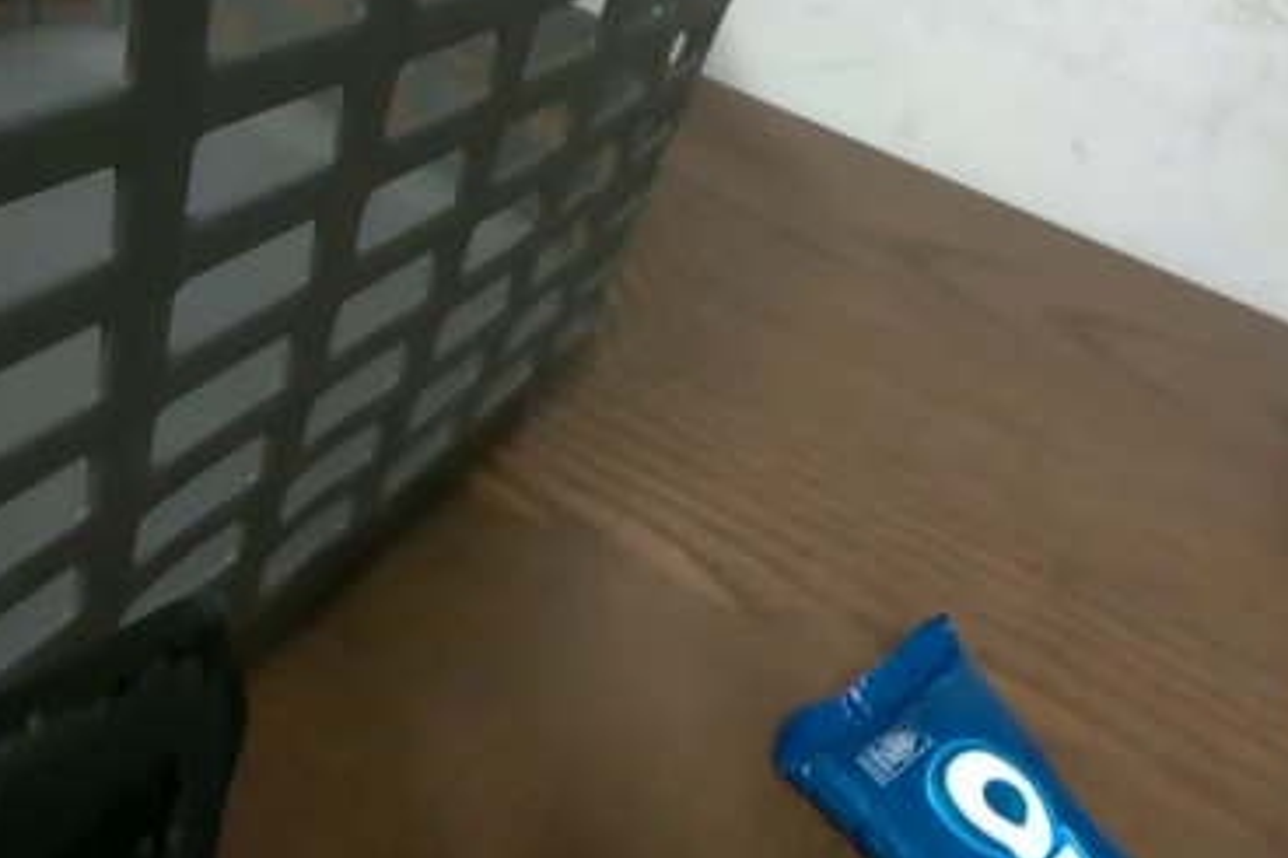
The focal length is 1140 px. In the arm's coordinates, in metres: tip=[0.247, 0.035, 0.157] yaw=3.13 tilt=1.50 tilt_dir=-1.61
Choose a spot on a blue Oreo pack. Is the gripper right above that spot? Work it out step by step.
Blue Oreo pack: at (915, 758)
Going straight down, the gripper lands: below the picture
Gap right in the picture ≈ 0.086 m
Gap up in the picture ≈ 0.109 m
Picture right, in the arm's axes = (cos(yaw), sin(yaw)) = (cos(3.13), sin(3.13)) = (-1.000, 0.012)
Picture up, in the arm's axes = (-sin(yaw), cos(yaw)) = (-0.012, -1.000)
Move = gap right · picture right + gap up · picture up = 0.086 · (-1.000, 0.012) + 0.109 · (-0.012, -1.000) = (-0.087, -0.108) m
Target = tip + move = (0.247, 0.035) + (-0.087, -0.108) = (0.160, -0.073) m
Length of the move = √((-0.087)² + (-0.108)²) = 0.139 m
Lined up (within 0.02 m)? 0.139 ≥ 0.02, so no
